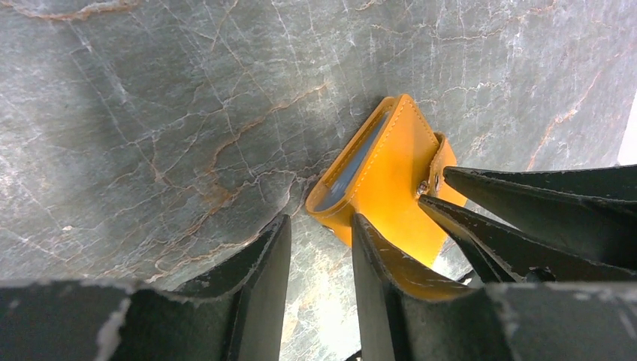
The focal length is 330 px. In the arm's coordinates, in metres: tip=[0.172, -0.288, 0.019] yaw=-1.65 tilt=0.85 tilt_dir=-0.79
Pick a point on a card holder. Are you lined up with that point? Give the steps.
Card holder: pixel (385, 169)
Spot straight below the gripper: (319, 222)
Gap right in the image: about 0.032 m
Gap up in the image: about 0.022 m
Image right, in the arm's axes = (cos(yaw), sin(yaw)) = (cos(-1.65), sin(-1.65)) = (-0.079, -0.997)
Image up, in the arm's axes = (-sin(yaw), cos(yaw)) = (0.997, -0.079)
Move = gap right * image right + gap up * image up = 0.032 * (-0.079, -0.997) + 0.022 * (0.997, -0.079) = (0.019, -0.034) m
Goal = tip + move = (0.172, -0.288) + (0.019, -0.034) = (0.191, -0.322) m
Length of the move = sqrt(0.019^2 + (-0.034)^2) = 0.039 m
Lined up (within 0.02 m)? 0.039 >= 0.02, so no
